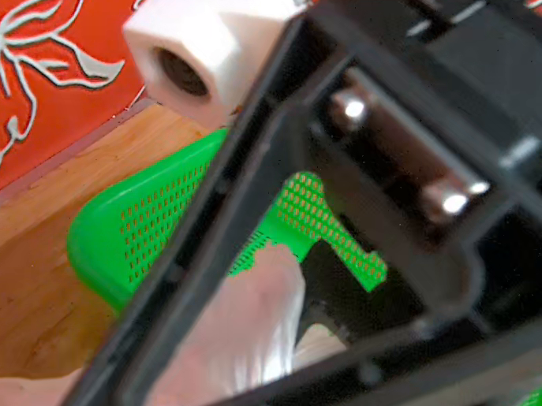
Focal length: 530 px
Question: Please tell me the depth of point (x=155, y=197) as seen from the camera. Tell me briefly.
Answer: From where the picture was taken, point (x=155, y=197) is about 47.5 cm away.

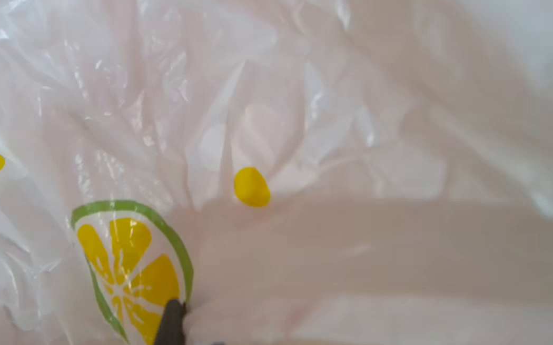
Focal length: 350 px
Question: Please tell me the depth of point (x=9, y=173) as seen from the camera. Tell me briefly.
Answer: From where the picture was taken, point (x=9, y=173) is about 16.1 cm away.

